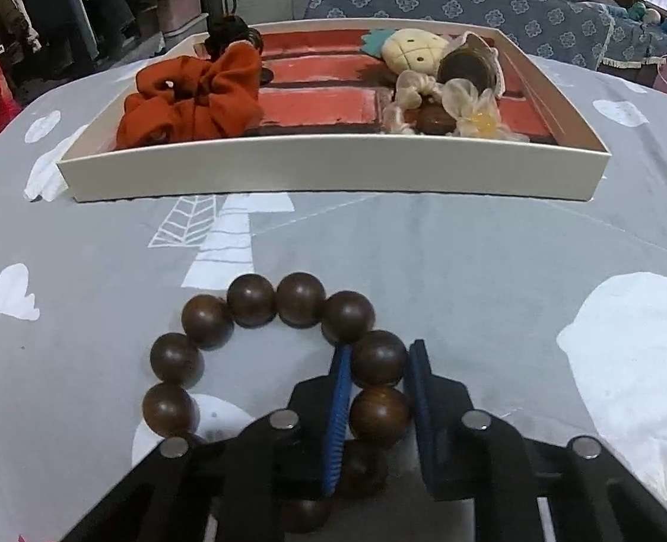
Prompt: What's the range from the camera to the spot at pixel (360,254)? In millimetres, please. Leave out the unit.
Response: 159

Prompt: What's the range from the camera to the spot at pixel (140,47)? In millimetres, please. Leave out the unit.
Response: 1730

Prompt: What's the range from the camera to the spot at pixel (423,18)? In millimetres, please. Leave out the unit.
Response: 1136

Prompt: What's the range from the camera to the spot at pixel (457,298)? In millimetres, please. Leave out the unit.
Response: 141

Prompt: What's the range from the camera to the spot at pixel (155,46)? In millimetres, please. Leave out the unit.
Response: 1877

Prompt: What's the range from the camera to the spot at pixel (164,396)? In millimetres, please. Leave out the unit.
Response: 109

